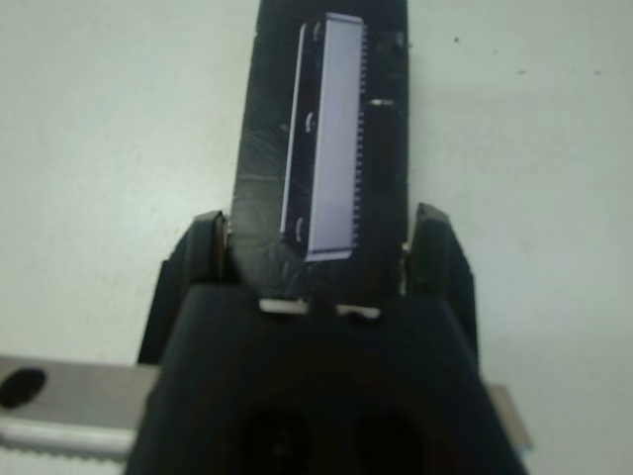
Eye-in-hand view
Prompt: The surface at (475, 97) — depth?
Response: About 13.3 centimeters.

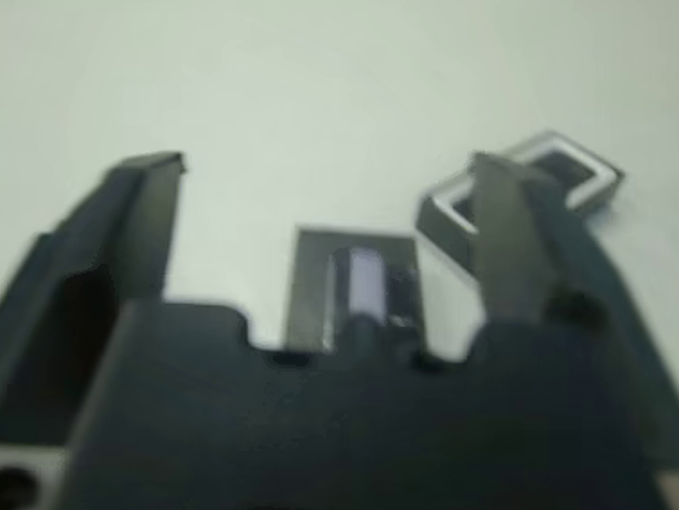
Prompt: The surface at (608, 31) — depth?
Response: About 45.5 centimeters.

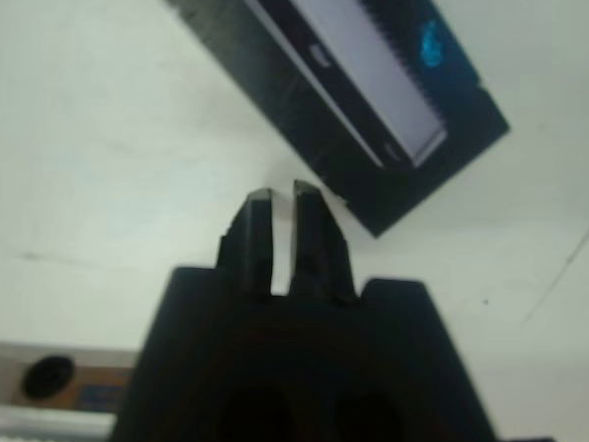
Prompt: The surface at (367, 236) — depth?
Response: About 12.8 centimeters.

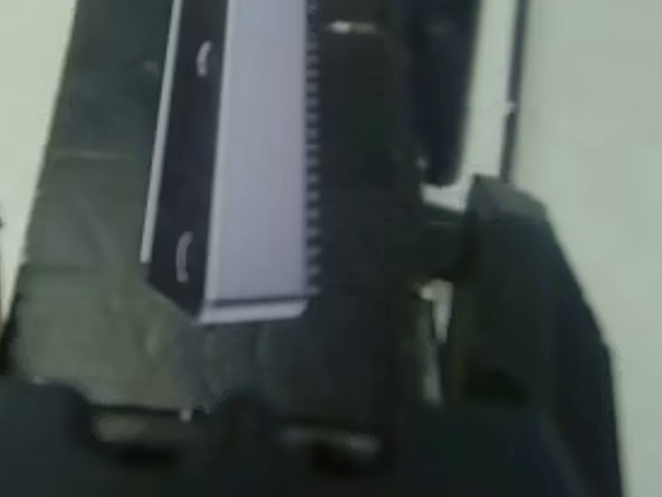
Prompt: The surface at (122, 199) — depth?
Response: About 9.3 centimeters.

